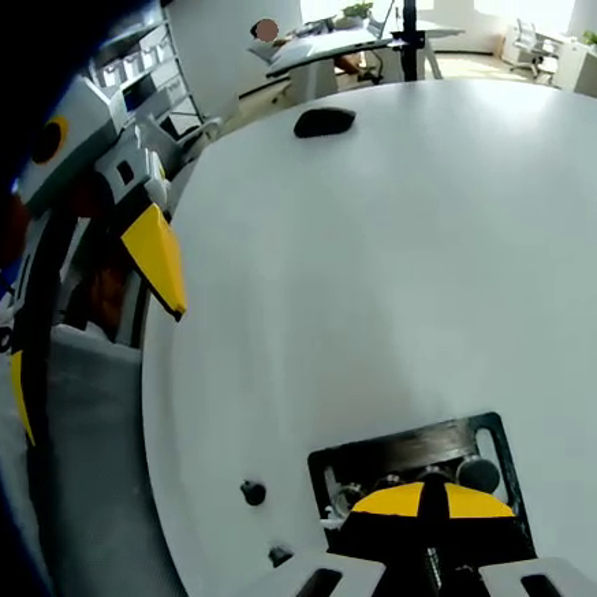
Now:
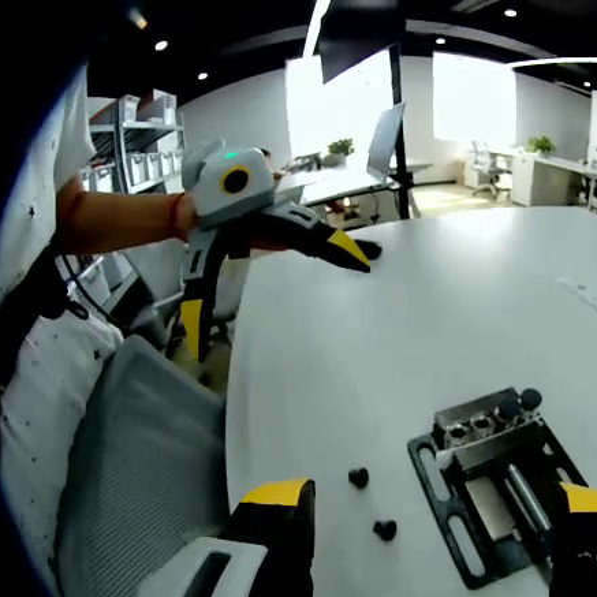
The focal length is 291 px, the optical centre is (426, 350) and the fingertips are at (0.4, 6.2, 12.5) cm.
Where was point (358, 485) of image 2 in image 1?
[252, 502]
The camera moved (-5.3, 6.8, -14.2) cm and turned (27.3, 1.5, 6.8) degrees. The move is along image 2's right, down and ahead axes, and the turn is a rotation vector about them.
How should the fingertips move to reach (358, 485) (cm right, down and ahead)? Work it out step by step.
Match in image 1: (252, 502)
Lens distortion: too large to triangulate
Depth ≈ 23.1 cm
Right of the camera ≈ -6.0 cm
Down from the camera ≈ 11.9 cm
Offset = (right, down, depth) − fingertips = (-6.0, 11.9, 23.1) − (0.4, 6.2, 12.5) = (-6.4, 5.7, 10.6) cm
Is that point where the fingertips would close? no
